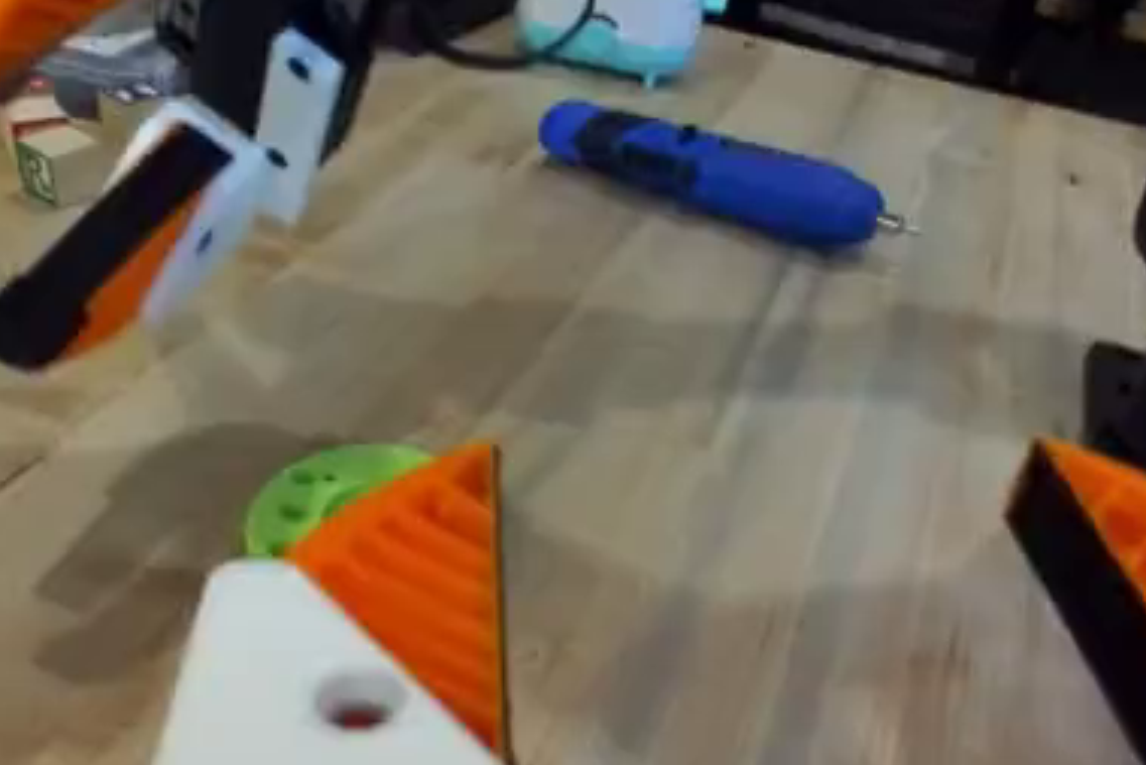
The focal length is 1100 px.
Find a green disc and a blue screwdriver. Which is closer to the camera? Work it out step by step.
Green disc: pixel (328, 479), depth ≈ 39.8 cm
Blue screwdriver: pixel (778, 192), depth ≈ 60.8 cm
Compare the depths: 39.8 < 60.8
Closer: green disc
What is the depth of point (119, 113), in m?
0.63
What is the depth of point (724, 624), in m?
0.39
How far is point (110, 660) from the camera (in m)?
0.35
